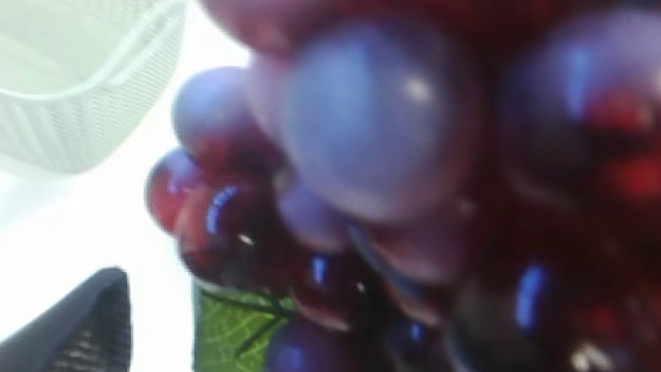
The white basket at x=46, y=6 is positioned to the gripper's left.
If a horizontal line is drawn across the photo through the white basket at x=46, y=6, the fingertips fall below it.
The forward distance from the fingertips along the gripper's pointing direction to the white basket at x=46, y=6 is 367 millimeters.
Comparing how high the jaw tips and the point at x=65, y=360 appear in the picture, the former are higher.
